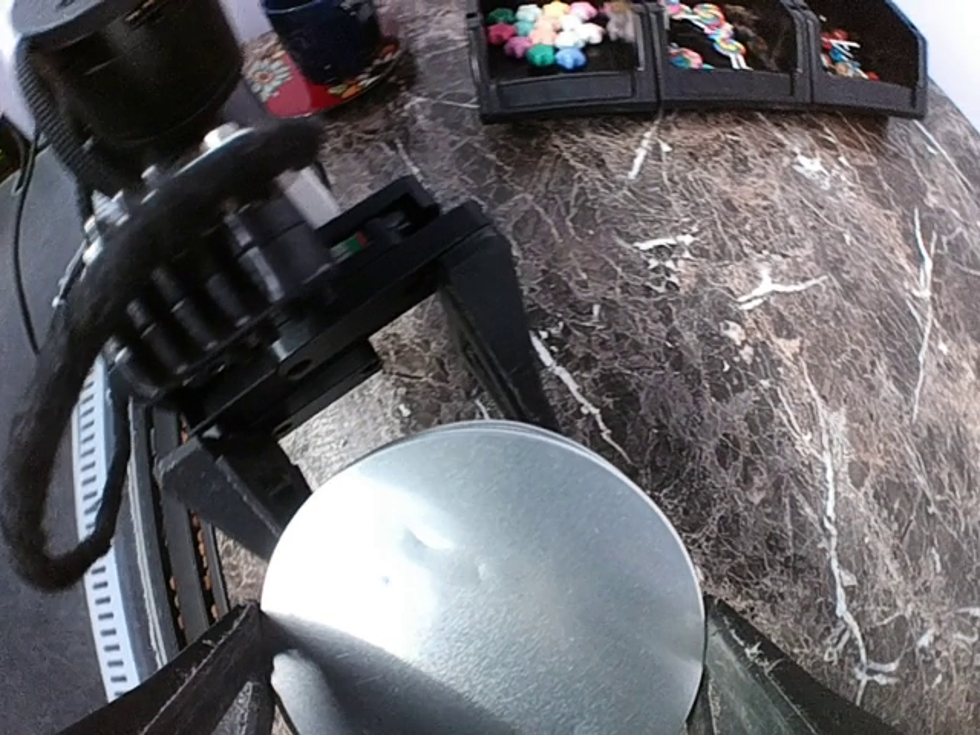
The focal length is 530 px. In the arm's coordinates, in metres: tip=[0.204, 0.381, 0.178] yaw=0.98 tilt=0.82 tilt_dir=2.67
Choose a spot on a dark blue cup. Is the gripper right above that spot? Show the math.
Dark blue cup: pixel (331, 37)
Going straight down, the gripper lands at: (477, 634)
Offset right in the picture ~ -0.127 m
Offset up in the picture ~ 0.382 m
Picture right, in the arm's axes = (cos(yaw), sin(yaw)) = (cos(0.98), sin(0.98)) = (0.557, 0.830)
Picture up, in the arm's axes = (-sin(yaw), cos(yaw)) = (-0.830, 0.557)
Move = offset right * picture right + offset up * picture up = -0.127 * (0.557, 0.830) + 0.382 * (-0.830, 0.557) = (-0.388, 0.107) m
New position = tip + move = (0.204, 0.381) + (-0.388, 0.107) = (-0.184, 0.488) m
Distance to move = sqrt((-0.388)**2 + 0.107**2) = 0.402 m
Lined up (within 0.02 m)? 0.402 >= 0.02, so no
